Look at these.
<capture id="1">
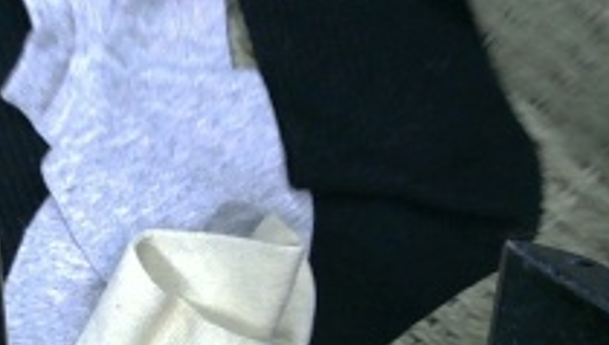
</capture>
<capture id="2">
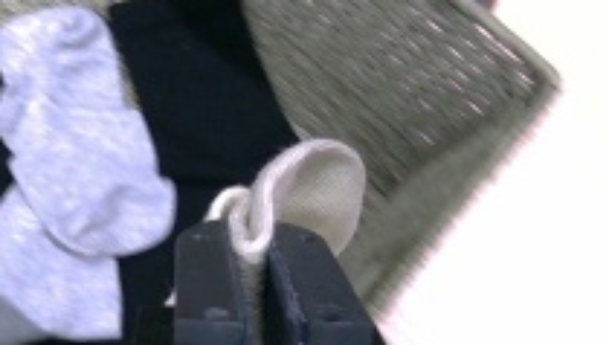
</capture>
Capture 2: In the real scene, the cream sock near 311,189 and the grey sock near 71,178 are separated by 189mm, point to point.
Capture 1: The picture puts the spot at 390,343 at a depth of 216mm.
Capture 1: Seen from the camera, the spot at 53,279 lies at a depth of 175mm.
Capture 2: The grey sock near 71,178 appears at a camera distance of 305mm.
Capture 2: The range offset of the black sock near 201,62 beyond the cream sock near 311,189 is 194mm.
